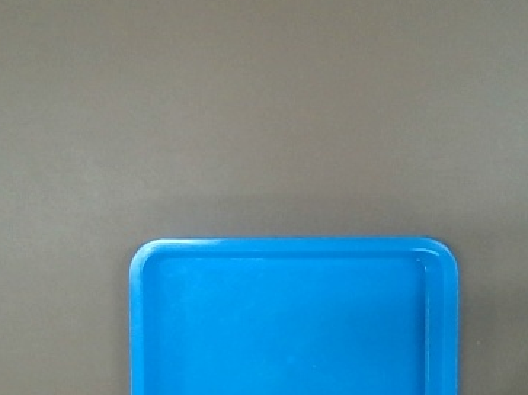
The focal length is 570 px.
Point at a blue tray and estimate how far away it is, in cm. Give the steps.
Position in the image: (271, 344)
Opposite edges: (133, 365), (456, 365)
Apparent span = 456 - 133 = 323 px
True span ≈ 33.4 cm
Distance from the camera = focal length · true span / apparent span = 570 · 33.4 / 323 = 58.9 cm
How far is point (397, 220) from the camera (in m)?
0.596
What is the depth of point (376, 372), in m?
0.599
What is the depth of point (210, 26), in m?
0.601
